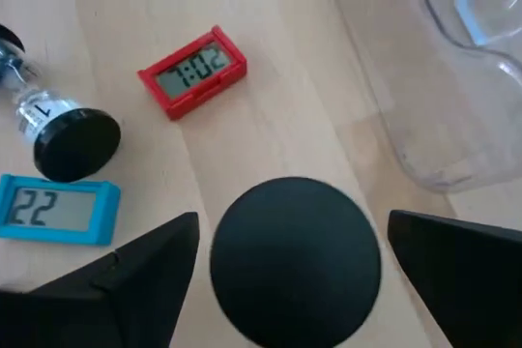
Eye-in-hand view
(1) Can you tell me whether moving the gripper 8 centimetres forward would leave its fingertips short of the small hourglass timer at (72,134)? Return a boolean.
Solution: false
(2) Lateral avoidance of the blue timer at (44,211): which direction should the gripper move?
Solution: right
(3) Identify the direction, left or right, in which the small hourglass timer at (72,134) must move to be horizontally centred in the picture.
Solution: right
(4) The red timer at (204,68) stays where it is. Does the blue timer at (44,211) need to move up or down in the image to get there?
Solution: up
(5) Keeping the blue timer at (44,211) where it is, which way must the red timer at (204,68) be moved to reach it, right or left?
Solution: left
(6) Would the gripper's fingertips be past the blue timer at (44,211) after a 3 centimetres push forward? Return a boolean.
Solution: false
